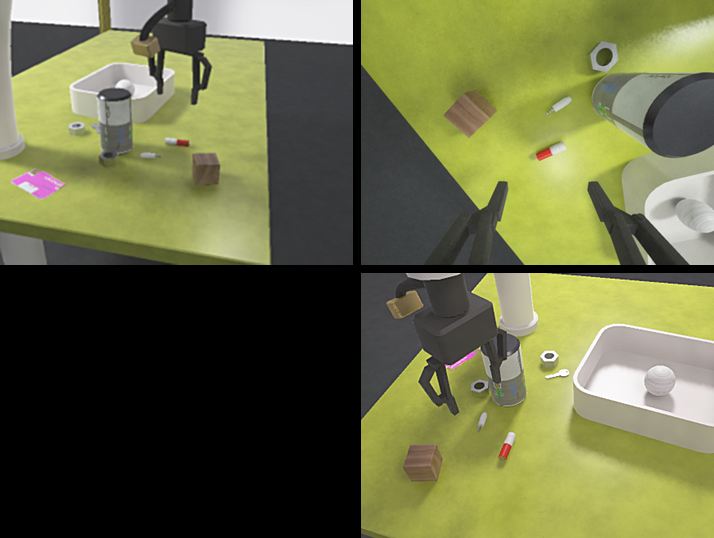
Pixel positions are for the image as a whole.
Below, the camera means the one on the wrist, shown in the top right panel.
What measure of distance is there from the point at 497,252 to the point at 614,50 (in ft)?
5.879

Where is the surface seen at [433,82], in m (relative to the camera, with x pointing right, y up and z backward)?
(-0.149, 0.071, -0.211)

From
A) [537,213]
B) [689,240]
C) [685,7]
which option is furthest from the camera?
[689,240]

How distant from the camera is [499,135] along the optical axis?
9.55 inches

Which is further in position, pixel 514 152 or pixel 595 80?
pixel 514 152

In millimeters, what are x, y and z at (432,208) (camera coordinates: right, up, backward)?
(-839, -602, -1182)

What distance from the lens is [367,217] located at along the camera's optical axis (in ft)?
3.998

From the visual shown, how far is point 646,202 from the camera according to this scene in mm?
215

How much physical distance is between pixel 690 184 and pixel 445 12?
47.9cm

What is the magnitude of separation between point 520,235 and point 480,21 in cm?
40.1

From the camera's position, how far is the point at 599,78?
21.1cm

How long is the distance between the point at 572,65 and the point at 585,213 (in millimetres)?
286

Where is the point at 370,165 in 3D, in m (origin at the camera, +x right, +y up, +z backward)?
(-1.163, -0.228, -1.027)

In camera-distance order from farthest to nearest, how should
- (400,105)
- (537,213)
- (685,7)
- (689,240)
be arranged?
(689,240), (537,213), (400,105), (685,7)

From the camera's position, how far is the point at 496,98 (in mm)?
220

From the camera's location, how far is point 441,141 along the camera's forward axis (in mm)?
246

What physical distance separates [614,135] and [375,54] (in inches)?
14.30

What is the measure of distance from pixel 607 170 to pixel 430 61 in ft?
1.072

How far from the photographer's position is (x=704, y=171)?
0.649 ft

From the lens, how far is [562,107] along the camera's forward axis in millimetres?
218

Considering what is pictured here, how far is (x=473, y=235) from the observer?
1307 millimetres

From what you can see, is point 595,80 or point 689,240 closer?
point 595,80
